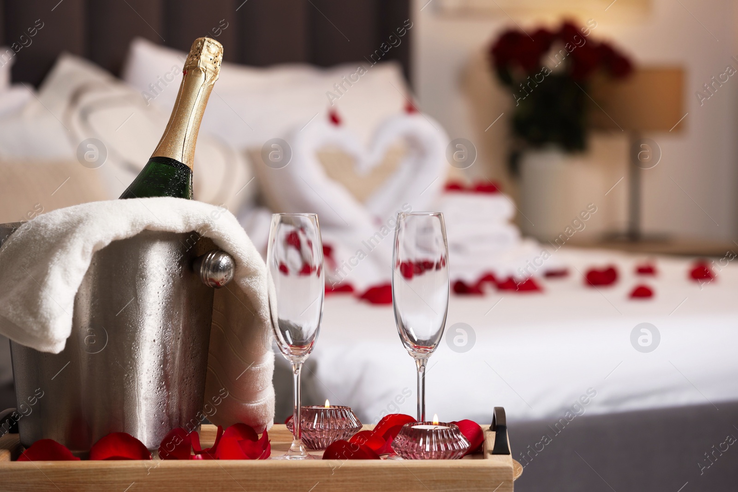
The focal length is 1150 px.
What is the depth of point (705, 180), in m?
3.181
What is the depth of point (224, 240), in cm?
113.8
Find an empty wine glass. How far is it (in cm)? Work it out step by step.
Position in the image: (295, 299)
Endpoints: (295, 213), (297, 459)
Span in the image = sqrt((297 - 295)^2 + (459 - 213)^2) = 246 px
Actual span ≈ 24.5 cm
Distance = focal length * actual span / span in the image = 1150 * 24.5 / 246 = 114.5 cm
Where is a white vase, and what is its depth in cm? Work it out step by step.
Position in the image: (559, 195)
Endpoints: (547, 149), (570, 238)
Span in the image = sqrt((570 - 547)^2 + (238 - 149)^2) = 92 px
Actual span ≈ 22.8 cm
Distance = focal length * actual span / span in the image = 1150 * 22.8 / 92 = 285.0 cm
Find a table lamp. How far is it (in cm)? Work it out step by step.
Position in the image: (638, 120)
Endpoints: (629, 240), (645, 67)
Span in the image = sqrt((645 - 629)^2 + (240 - 67)^2) = 174 px
Actual span ≈ 41.9 cm
Distance = focal length * actual span / span in the image = 1150 * 41.9 / 174 = 276.9 cm
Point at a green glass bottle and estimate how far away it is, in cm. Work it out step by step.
Position in the image: (181, 127)
Endpoints: (156, 195), (213, 39)
Span in the image = sqrt((213 - 156)^2 + (195 - 39)^2) = 166 px
Actual span ≈ 17.3 cm
Distance = focal length * actual span / span in the image = 1150 * 17.3 / 166 = 119.8 cm
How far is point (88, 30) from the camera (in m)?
2.272
